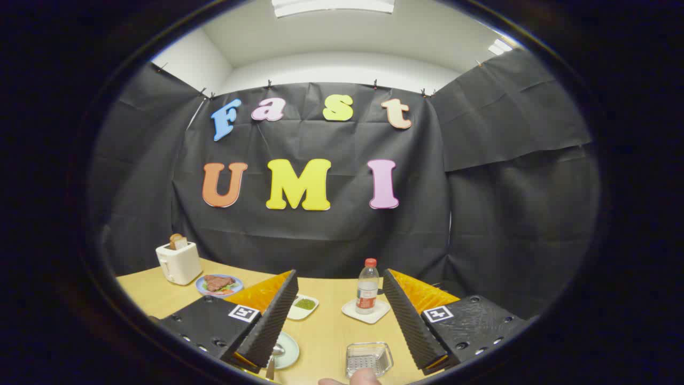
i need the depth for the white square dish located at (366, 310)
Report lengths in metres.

0.397 m

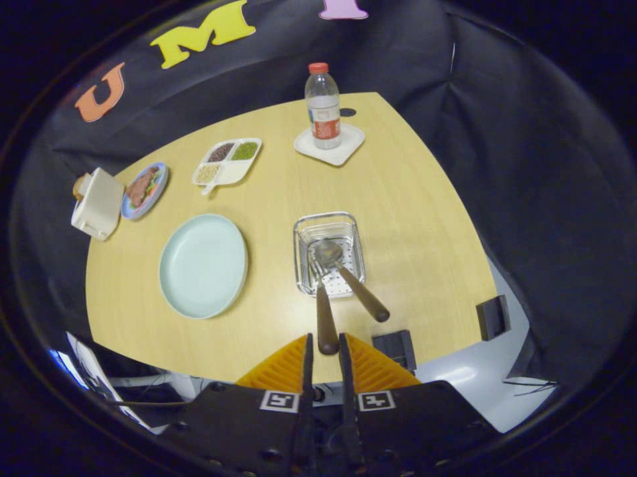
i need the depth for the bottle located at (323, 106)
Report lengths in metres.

0.311 m

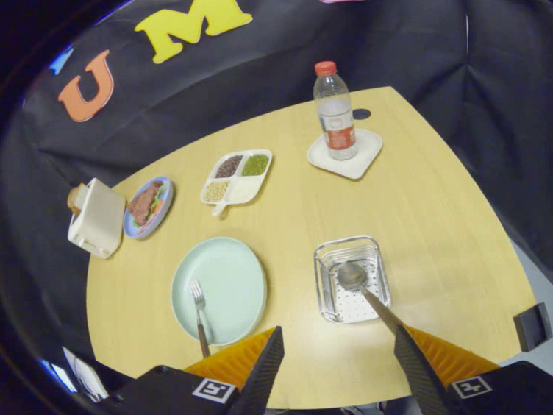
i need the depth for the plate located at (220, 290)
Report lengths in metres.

0.389 m

